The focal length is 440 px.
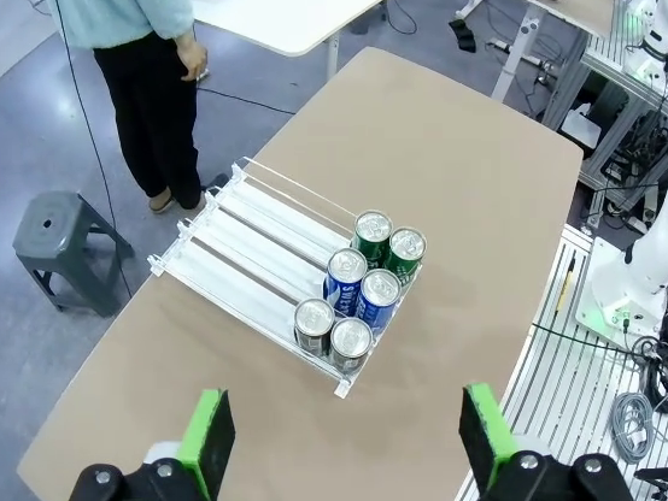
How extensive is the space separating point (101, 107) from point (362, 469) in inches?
91.04

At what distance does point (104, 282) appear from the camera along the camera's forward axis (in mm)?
1551

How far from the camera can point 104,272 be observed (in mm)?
1635

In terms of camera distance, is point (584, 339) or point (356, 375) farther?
point (584, 339)

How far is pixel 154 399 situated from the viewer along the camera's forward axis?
0.59 metres

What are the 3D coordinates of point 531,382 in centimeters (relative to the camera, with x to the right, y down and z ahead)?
(38.8, 26.0, 76.9)

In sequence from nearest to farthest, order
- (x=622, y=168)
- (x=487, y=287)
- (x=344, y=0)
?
(x=487, y=287) < (x=344, y=0) < (x=622, y=168)

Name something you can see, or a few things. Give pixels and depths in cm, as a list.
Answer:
- grey stool [58,225]: 125.4 cm

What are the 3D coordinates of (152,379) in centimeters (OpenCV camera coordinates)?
(-28.0, 19.7, 60.8)

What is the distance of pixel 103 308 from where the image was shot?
1500 mm

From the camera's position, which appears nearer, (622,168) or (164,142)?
(164,142)

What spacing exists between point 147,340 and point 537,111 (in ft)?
8.10

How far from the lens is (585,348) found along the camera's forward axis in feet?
2.65

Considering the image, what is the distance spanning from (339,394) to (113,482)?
1.794 feet

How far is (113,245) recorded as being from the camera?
1697 millimetres

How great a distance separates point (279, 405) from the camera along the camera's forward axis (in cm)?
60.5

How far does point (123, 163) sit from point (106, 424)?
167.4cm

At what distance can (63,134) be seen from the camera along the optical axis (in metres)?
2.01
